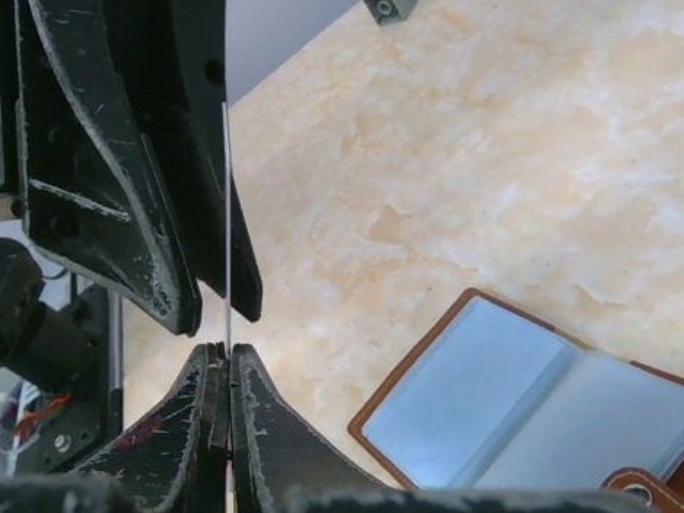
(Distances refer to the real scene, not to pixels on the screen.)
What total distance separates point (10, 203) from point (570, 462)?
228 millimetres

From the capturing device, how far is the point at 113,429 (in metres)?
0.45

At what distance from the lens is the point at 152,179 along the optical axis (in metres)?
0.17

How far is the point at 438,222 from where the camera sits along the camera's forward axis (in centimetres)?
40.7

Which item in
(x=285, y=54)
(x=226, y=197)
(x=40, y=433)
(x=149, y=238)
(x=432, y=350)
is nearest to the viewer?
(x=149, y=238)

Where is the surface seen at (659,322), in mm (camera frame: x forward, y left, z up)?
(296, -136, -29)

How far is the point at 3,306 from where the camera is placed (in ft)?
1.43

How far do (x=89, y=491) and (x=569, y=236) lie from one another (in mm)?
344

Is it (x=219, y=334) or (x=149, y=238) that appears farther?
(x=219, y=334)

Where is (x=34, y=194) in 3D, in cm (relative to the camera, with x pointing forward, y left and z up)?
(18.8, 9.7, 2.0)

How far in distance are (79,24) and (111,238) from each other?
61 millimetres

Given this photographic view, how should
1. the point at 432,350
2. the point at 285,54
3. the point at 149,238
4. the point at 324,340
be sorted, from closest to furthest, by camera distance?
1. the point at 149,238
2. the point at 432,350
3. the point at 324,340
4. the point at 285,54

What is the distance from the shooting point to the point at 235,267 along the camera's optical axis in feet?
0.61

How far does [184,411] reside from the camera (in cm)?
9.6

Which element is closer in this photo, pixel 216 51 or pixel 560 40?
pixel 216 51

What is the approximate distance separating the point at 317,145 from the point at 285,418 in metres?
0.46

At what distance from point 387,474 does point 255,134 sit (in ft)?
1.29

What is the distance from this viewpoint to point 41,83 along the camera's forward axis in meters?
0.17

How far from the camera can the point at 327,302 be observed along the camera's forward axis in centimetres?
41.8

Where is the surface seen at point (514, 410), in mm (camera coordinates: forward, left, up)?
(294, -75, -69)

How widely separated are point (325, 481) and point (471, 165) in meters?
0.37

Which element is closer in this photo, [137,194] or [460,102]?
[137,194]

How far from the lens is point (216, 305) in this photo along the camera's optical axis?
0.48 m
